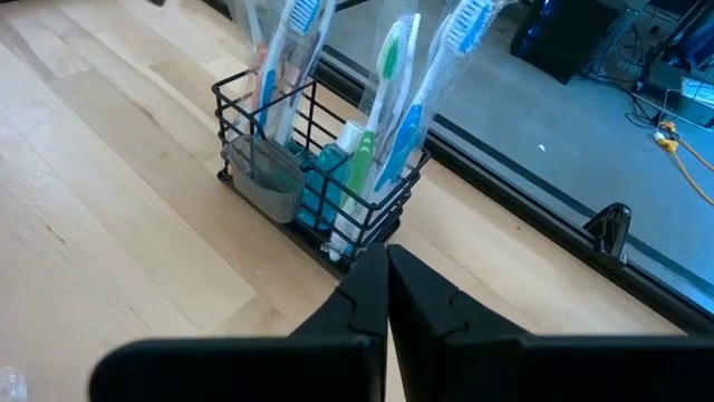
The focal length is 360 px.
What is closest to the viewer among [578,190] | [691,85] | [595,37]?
[578,190]

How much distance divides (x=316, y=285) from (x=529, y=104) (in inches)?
88.61

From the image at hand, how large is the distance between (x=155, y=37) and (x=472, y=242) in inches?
17.64

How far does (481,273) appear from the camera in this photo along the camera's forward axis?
1.072ft

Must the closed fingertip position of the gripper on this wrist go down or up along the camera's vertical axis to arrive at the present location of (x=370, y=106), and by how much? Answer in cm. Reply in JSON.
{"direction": "up", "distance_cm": 7.6}

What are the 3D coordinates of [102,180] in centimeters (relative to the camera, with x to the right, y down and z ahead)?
(-21.7, -1.5, 30.8)

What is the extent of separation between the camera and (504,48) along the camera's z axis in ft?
8.409

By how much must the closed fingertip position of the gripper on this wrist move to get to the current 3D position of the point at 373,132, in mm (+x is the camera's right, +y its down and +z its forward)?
(1, -60, 123)

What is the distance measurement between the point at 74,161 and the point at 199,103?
13.0 cm

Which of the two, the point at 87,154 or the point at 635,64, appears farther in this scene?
the point at 635,64

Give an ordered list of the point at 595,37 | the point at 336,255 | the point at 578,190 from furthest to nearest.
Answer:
the point at 595,37 > the point at 578,190 > the point at 336,255

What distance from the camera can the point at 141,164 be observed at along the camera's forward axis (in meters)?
0.326

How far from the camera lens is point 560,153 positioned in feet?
6.302

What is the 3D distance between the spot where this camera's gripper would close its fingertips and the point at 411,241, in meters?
0.228

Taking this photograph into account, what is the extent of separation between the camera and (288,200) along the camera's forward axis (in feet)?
0.787

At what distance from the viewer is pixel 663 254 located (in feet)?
5.238

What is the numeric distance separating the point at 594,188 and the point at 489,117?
633 millimetres

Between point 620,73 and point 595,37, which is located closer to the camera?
point 595,37

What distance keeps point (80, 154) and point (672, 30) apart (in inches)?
150.84

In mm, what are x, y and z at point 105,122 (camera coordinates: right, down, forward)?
(-243, -73, 349)

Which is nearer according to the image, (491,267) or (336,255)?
(336,255)

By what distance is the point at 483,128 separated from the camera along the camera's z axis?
192.0 cm

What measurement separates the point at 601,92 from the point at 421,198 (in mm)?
2718

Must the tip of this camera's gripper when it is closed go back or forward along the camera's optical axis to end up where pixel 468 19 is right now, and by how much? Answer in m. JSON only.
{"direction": "forward", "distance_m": 0.071}

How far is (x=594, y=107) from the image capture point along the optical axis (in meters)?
2.290

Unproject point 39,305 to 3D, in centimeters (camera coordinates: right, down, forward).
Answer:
(-21.1, 7.2, 24.0)

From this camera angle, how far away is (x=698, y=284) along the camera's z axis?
1527 mm
